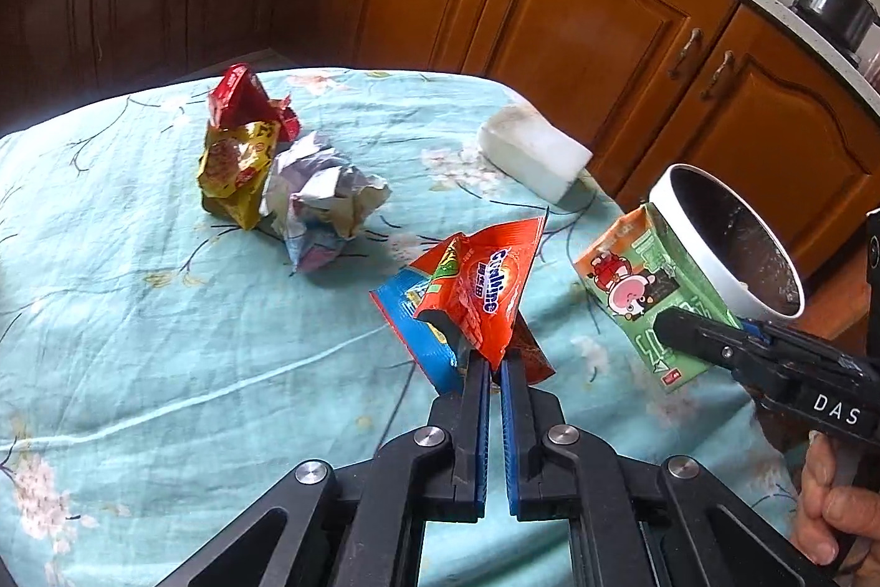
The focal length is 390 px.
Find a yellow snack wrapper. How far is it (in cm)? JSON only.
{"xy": [237, 157], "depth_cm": 16.8}
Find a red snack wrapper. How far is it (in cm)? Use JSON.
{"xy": [472, 295], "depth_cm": 12.3}
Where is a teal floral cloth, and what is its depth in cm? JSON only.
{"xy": [174, 357], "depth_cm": 12.7}
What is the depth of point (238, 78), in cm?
17.4
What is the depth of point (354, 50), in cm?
95.9
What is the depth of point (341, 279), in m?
0.19
